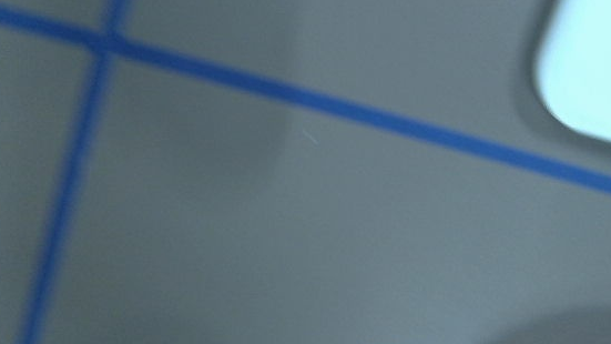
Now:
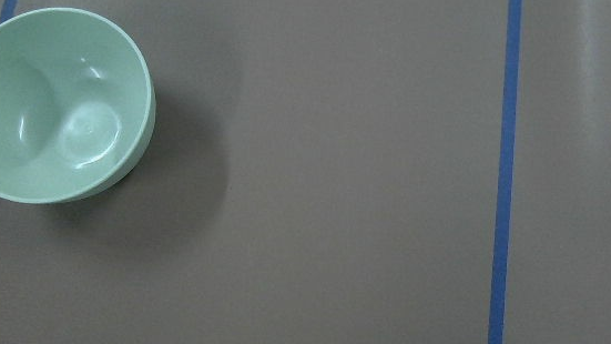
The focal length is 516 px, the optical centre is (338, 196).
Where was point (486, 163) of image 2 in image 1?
out of view
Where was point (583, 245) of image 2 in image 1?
out of view
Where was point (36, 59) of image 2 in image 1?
out of view
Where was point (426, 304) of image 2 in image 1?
out of view
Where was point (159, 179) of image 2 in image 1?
out of view
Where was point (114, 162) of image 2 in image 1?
out of view
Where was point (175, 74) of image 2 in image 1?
out of view
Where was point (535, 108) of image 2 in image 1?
out of view
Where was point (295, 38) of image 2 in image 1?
out of view
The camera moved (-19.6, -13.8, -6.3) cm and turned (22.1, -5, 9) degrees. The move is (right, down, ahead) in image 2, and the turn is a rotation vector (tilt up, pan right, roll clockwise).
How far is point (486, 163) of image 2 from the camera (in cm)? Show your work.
Match in image 1: out of view, so can't triangulate
Depth ≈ 38.3 cm
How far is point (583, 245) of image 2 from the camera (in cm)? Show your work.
Match in image 1: out of view, so can't triangulate
Depth ≈ 37.0 cm
